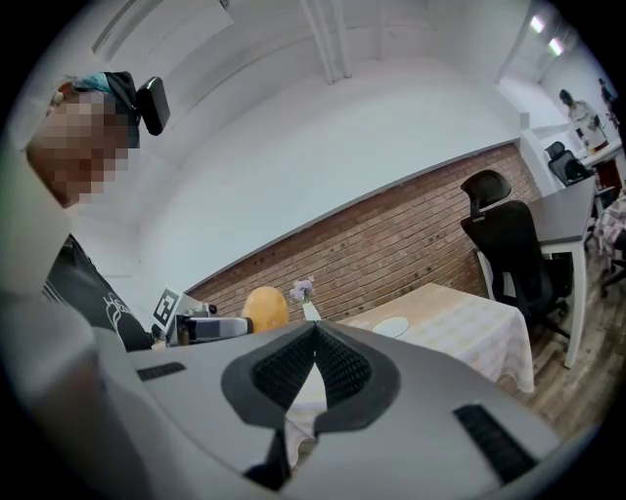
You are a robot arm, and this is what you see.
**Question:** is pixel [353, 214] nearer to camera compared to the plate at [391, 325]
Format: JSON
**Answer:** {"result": false}

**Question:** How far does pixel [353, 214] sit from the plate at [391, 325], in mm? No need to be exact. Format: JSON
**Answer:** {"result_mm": 781}

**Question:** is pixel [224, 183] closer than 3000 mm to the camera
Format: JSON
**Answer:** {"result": true}

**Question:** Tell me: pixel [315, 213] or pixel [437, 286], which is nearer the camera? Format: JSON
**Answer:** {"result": "pixel [437, 286]"}

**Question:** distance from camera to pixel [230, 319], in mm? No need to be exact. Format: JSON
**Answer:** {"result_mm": 154}

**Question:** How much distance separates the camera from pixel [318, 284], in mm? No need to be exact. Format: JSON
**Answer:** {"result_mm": 1084}

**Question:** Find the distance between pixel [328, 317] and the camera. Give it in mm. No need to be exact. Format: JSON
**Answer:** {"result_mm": 1046}

